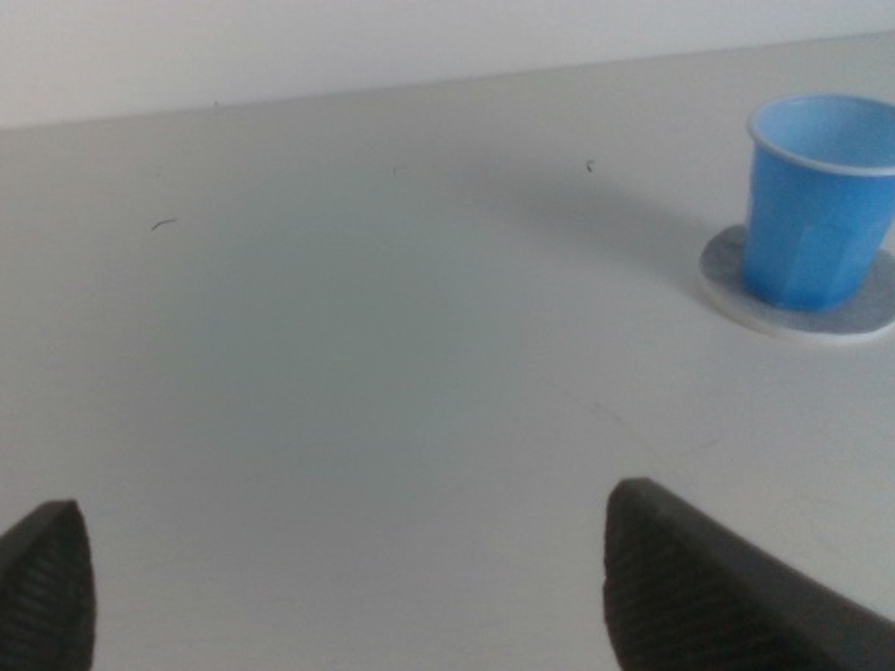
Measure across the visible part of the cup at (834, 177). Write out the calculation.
Actual span ≈ 9.5 cm
Endpoints: (829, 307), (838, 95)
Span in the image = √((838 − 829)² + (307 − 95)²) = 212 px
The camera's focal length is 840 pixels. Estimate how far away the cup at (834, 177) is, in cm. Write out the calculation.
Depth = focal length × actual span / span in the image = 840 × 9.5 / 212 = 37.6 cm
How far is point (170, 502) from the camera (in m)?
0.344
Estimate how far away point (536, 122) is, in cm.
58.5
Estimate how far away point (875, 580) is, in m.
0.288
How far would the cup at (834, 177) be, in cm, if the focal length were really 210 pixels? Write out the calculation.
Depth = focal length × actual span / span in the image = 210 × 9.5 / 212 = 9.4 cm
